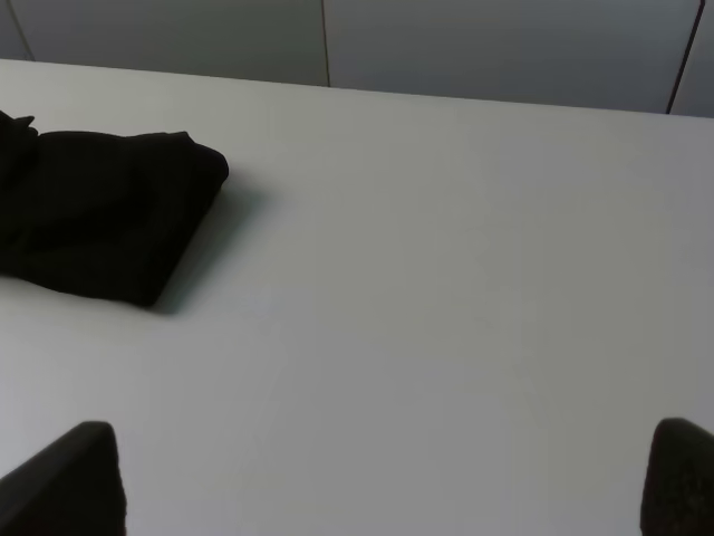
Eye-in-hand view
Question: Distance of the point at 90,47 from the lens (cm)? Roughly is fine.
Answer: About 88 cm

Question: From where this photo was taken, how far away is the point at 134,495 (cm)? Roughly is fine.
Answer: About 39 cm

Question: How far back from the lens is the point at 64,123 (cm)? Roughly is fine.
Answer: About 67 cm

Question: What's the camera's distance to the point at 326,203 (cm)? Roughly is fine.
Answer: About 57 cm

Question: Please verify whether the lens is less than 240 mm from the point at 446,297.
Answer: No

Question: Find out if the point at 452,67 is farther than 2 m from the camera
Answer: No

